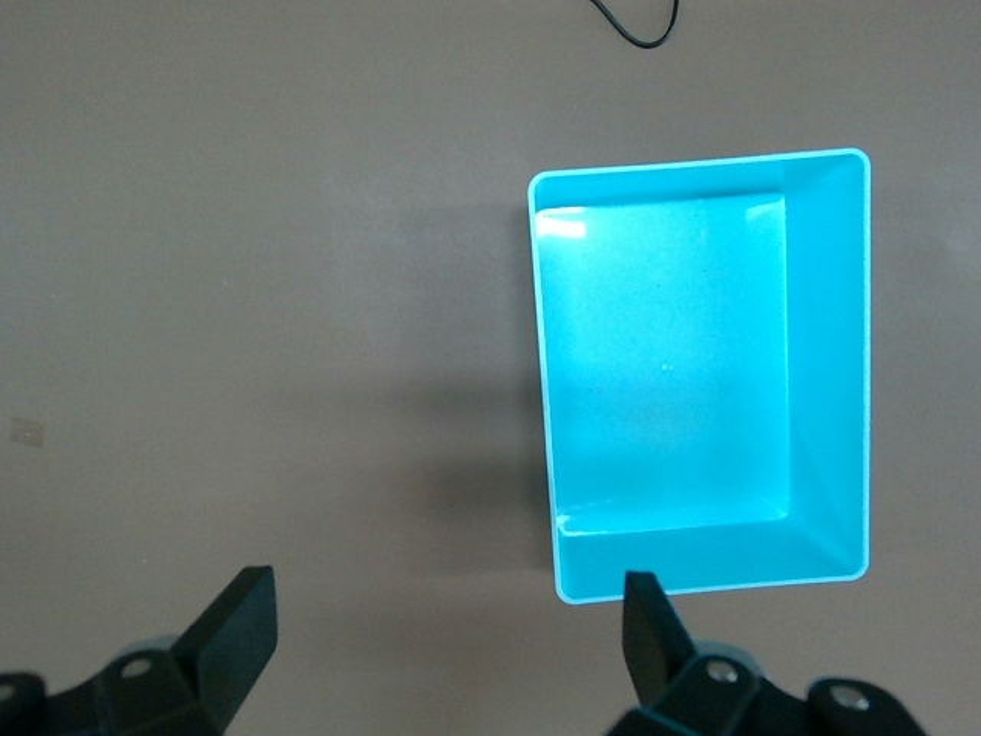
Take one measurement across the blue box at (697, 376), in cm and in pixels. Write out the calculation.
Real size ~ 25.4 cm
Edge pixels: (543, 388), (867, 364)
Apparent size = sqrt((867 - 543)**2 + (388 - 364)**2) = 325 px
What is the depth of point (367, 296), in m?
0.519
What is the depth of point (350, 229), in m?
0.513
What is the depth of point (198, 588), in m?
0.547
